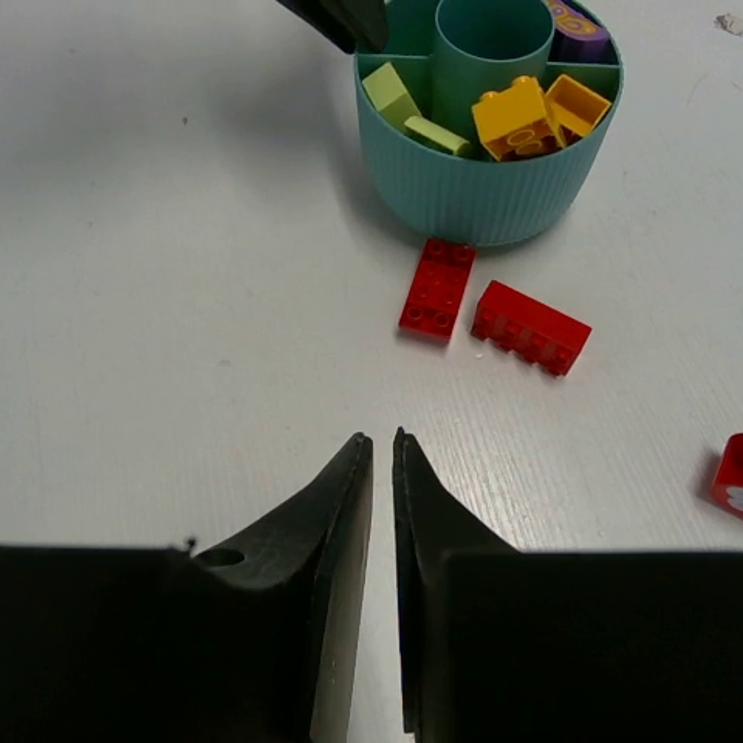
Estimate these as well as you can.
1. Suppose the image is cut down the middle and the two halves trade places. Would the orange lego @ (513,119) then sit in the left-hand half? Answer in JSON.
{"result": "yes"}
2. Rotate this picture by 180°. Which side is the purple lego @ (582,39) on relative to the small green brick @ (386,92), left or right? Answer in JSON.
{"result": "left"}
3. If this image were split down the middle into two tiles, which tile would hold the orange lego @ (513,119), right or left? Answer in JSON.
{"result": "right"}
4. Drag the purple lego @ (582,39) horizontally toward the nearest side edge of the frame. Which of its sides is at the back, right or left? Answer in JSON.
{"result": "left"}
